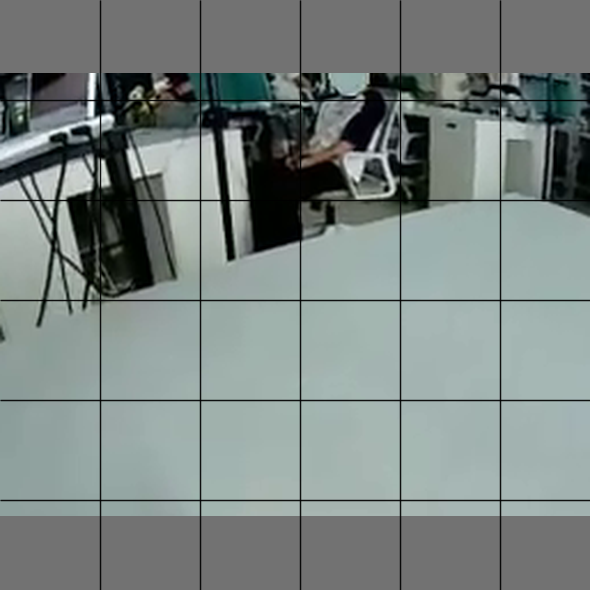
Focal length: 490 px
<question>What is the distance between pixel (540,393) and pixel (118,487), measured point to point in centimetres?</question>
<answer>29</answer>
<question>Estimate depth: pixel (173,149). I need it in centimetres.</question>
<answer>182</answer>
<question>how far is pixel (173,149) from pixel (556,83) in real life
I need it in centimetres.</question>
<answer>317</answer>
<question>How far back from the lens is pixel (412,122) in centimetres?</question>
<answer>340</answer>
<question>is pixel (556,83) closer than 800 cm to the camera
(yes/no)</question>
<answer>Yes</answer>
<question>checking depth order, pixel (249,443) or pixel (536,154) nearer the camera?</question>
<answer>pixel (249,443)</answer>
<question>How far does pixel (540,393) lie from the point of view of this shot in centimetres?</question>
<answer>31</answer>
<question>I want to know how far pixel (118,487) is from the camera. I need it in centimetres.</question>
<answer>24</answer>
